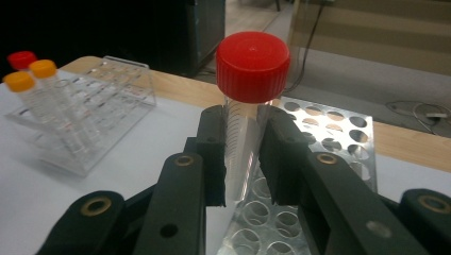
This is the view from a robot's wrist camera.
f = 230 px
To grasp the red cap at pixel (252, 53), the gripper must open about 1.8 centimetres.
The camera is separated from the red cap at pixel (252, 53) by 6.1 centimetres.
